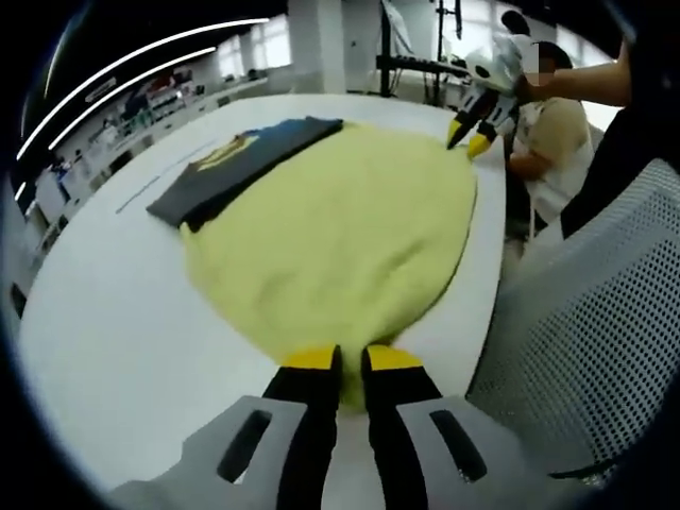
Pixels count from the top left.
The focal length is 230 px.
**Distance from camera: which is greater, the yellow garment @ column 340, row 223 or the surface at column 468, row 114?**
the surface at column 468, row 114

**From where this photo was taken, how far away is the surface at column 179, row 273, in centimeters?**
~16.0 cm

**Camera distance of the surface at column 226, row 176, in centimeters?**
~25.3 cm

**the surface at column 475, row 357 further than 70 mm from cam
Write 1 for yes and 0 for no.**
1

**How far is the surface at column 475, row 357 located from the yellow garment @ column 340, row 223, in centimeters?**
~14.5 cm

